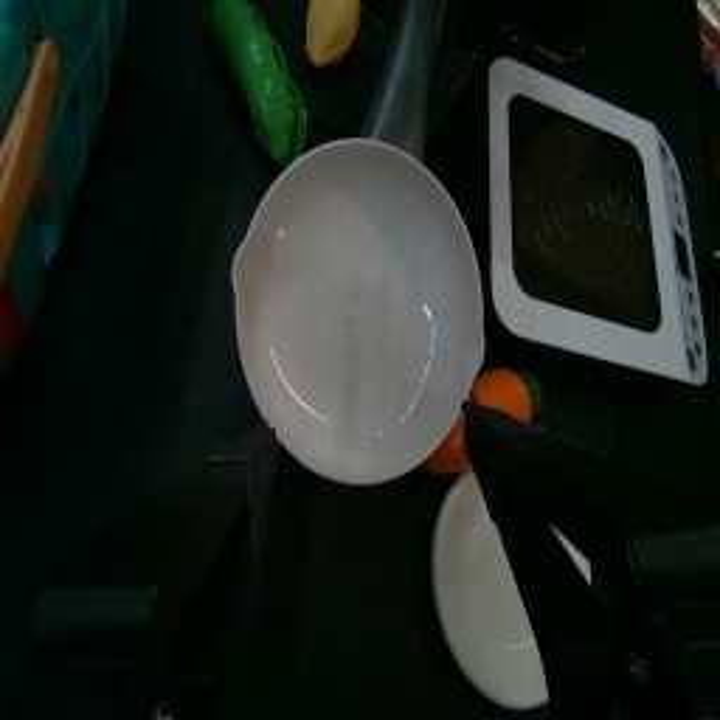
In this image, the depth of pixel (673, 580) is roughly 72 mm.
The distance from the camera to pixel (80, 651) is 68 mm.
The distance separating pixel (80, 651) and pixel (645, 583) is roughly 91 mm.
